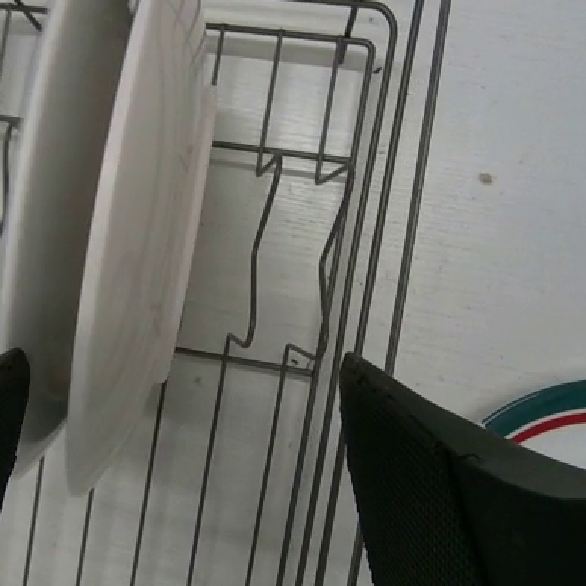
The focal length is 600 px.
How far ahead, along the approach direction, is the white plate located at (82, 43) from the gripper fingers? Tell me briefly.
7.2 centimetres forward.
how much do we shift the wrist sideways to center the fingers on the white plate located at (82, 43)
Tell me briefly.
Should be 2.7 centimetres to the left.
